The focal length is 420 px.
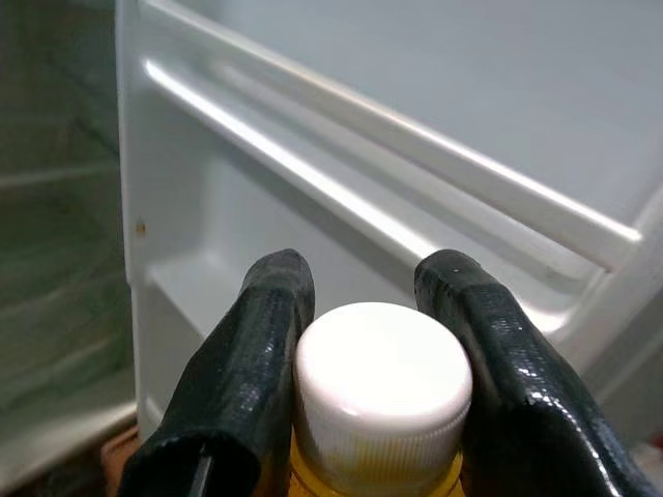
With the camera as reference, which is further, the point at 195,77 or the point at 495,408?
the point at 195,77

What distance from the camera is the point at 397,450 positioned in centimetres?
5.8

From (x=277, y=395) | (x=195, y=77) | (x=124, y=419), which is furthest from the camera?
(x=124, y=419)

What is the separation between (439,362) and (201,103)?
324 mm

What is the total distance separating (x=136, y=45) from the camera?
1.171 feet

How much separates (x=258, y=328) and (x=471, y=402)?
3.5 centimetres

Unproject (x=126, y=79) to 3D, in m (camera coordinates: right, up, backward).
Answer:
(-0.184, 0.146, -0.370)

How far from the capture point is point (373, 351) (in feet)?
0.217

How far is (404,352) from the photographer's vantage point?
6.6 centimetres

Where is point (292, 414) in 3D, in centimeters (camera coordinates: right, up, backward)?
(-0.6, -2.7, -6.5)

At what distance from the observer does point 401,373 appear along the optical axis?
6.3 centimetres

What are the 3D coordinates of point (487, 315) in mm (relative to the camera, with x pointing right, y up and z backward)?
(25, -12, -68)

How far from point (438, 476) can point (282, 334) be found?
1.27 inches

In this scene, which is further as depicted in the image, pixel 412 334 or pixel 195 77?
pixel 195 77

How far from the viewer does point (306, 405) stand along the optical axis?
2.45 inches

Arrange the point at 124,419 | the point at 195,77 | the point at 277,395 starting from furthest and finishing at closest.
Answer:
the point at 124,419, the point at 195,77, the point at 277,395

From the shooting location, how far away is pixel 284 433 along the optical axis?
0.060 meters

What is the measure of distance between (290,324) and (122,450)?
2.627 ft

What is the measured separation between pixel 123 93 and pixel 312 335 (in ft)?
1.282

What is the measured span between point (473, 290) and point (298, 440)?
0.039 metres

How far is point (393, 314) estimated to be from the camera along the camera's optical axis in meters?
0.073

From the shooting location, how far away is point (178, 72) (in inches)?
14.01
